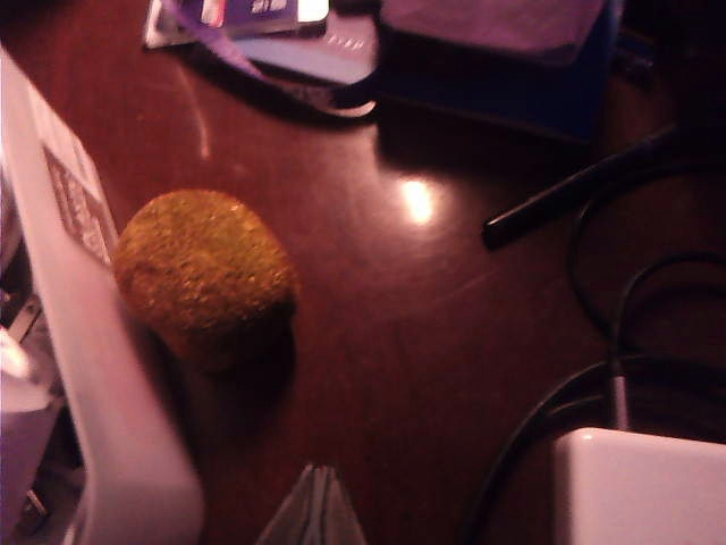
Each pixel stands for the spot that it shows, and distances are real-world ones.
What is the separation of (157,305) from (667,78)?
0.893ft

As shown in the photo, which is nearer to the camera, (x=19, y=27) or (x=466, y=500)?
(x=466, y=500)

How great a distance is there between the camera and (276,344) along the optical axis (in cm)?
21.9

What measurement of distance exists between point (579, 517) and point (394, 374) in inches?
3.24

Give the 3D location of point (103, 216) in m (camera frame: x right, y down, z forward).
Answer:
(-0.119, -0.024, 0.232)

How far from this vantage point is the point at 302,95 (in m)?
0.270

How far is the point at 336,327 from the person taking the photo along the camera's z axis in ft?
0.729

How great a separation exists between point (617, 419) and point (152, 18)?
1.030ft

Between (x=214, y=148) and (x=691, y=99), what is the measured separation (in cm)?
24.5

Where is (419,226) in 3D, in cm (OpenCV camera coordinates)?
(2.3, -2.1, 24.2)

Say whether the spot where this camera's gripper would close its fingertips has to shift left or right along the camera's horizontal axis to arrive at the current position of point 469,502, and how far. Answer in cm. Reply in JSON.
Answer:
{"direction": "right", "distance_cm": 4.6}

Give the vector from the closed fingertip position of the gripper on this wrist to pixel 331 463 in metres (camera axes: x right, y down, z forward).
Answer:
(-0.006, 0.037, 0.104)

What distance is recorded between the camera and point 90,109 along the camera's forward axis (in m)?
0.277

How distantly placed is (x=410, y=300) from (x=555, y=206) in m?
0.082

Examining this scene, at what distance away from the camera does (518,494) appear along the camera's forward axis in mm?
191

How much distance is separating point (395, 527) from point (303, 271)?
110mm

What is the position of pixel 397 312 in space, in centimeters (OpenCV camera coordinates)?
(1.2, 1.8, 22.4)

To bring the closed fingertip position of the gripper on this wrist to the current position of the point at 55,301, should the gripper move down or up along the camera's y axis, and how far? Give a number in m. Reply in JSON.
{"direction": "up", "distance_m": 0.029}

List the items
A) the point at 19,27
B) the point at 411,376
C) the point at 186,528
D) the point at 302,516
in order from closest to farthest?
the point at 302,516 < the point at 186,528 < the point at 411,376 < the point at 19,27

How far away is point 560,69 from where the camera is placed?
265 millimetres

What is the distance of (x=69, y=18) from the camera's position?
30.7 centimetres

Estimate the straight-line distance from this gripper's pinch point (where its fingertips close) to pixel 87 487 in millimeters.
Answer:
68

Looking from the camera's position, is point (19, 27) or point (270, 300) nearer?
point (270, 300)

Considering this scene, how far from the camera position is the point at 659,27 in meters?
0.278

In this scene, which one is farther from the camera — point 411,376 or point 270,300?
point 411,376

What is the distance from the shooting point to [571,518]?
0.550ft

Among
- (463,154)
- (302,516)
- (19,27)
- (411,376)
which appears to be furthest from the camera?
(19,27)
